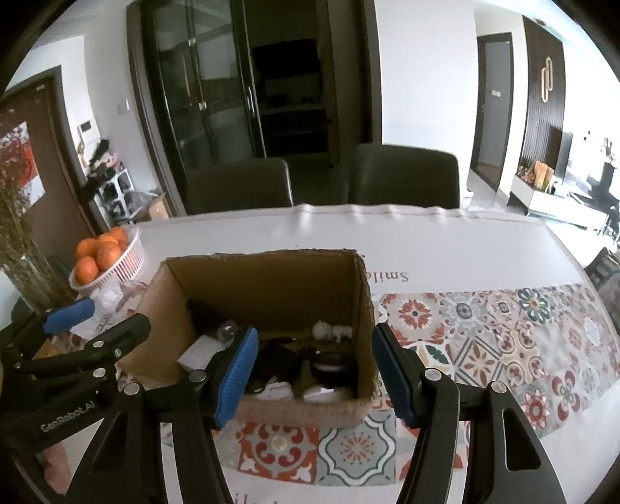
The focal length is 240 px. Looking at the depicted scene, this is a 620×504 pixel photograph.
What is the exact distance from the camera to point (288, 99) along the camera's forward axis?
1.26m

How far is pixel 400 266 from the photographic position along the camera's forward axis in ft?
1.40

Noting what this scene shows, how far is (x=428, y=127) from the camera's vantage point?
108.8 cm

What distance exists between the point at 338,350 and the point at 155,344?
228 mm

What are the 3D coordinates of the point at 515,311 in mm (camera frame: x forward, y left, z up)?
(312, -364, -81)

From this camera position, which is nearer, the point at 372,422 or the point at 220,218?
the point at 372,422

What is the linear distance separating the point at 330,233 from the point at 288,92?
1267 mm

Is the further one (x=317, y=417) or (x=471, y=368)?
(x=471, y=368)

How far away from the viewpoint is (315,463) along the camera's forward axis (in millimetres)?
206

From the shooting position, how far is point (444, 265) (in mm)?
417

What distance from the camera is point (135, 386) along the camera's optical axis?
6.1cm

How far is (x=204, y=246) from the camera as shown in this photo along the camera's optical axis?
0.54 meters

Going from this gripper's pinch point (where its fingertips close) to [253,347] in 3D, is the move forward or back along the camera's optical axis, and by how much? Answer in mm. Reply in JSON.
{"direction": "back", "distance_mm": 24}

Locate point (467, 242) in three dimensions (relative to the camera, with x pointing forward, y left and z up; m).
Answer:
(0.462, -0.351, 0.056)

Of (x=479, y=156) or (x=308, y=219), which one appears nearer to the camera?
(x=308, y=219)

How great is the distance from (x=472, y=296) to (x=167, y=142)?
1.93 m

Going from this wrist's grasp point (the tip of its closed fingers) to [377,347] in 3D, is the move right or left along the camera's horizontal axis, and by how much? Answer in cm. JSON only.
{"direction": "right", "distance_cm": 2.7}

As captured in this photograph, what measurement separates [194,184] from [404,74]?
3.845 feet

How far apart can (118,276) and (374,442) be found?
597 mm

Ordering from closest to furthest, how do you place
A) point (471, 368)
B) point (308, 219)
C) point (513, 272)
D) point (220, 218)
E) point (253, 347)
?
1. point (253, 347)
2. point (471, 368)
3. point (513, 272)
4. point (308, 219)
5. point (220, 218)

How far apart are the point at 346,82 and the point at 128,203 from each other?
1794mm

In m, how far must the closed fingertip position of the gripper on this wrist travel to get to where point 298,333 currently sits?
0.21

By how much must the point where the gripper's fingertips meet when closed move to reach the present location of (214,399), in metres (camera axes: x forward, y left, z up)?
(-0.065, 0.034, -0.007)

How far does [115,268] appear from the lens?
1.344 feet

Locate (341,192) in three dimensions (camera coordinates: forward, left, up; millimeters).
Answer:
(1695, -202, 544)

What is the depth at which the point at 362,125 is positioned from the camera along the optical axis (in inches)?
52.14

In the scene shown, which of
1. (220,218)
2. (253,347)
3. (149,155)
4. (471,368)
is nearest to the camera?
(253,347)
